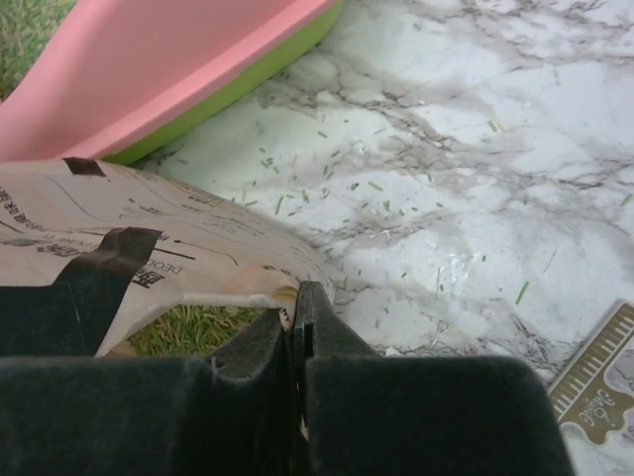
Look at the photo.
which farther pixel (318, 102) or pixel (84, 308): pixel (318, 102)
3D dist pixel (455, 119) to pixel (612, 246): 15 cm
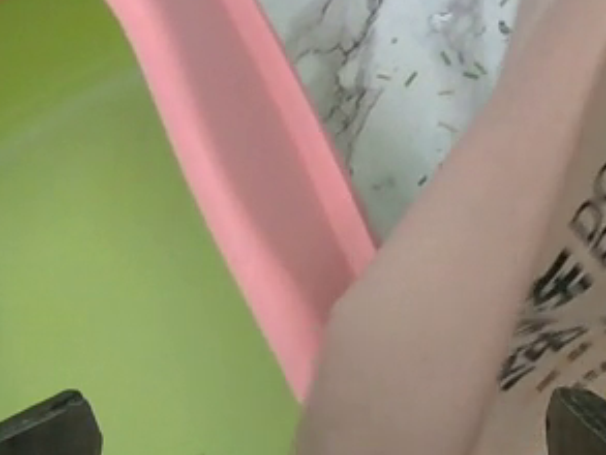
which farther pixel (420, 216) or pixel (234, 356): pixel (234, 356)
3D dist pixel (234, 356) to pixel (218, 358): 1 cm
